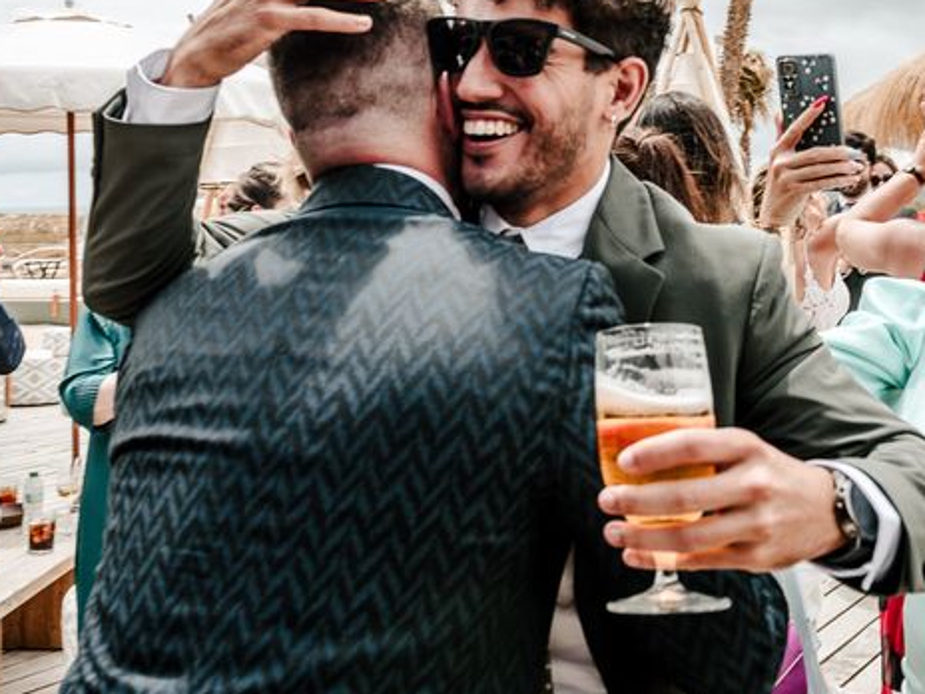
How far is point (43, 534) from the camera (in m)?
4.816
